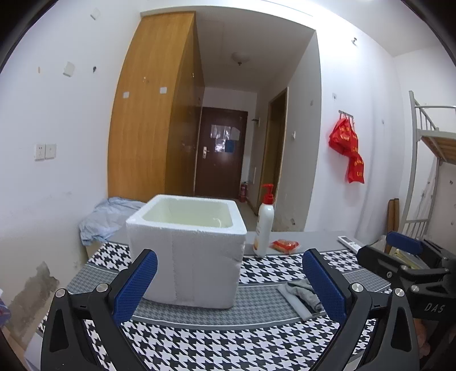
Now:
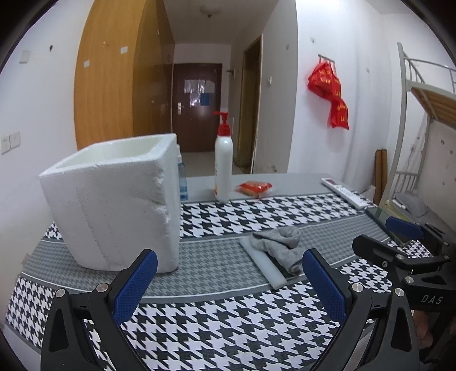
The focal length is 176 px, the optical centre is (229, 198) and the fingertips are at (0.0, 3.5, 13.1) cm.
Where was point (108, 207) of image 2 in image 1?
[198, 260]
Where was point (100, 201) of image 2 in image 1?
[192, 255]
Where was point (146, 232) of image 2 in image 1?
[223, 280]
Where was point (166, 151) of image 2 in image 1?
[243, 224]
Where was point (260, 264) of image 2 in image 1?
[293, 304]
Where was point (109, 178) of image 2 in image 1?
[207, 241]
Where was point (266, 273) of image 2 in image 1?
[298, 310]
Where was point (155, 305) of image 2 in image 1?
[218, 331]
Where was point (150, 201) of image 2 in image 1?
[233, 259]
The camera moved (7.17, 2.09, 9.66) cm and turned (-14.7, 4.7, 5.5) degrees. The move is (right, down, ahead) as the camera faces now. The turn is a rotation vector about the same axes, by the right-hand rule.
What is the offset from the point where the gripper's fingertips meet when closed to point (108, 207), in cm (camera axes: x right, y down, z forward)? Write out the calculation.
In image 1: (198, 260)
Lens distortion: too large to triangulate
Depth ≈ 15.7 cm
Right of the camera ≈ -13.1 cm
Down from the camera ≈ 1.0 cm
Offset = (right, down, depth) - fingertips = (-13.1, 1.0, 15.7) - (0.0, 3.5, 13.1) = (-13.1, -2.5, 2.6) cm
Between the fingers? no
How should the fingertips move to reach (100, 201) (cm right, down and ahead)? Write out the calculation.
In image 1: (192, 255)
Lens distortion: too large to triangulate
Depth ≈ 15.1 cm
Right of the camera ≈ -13.7 cm
Down from the camera ≈ 0.3 cm
Offset = (right, down, depth) - fingertips = (-13.7, 0.3, 15.1) - (0.0, 3.5, 13.1) = (-13.7, -3.2, 2.0) cm
Between the fingers? no
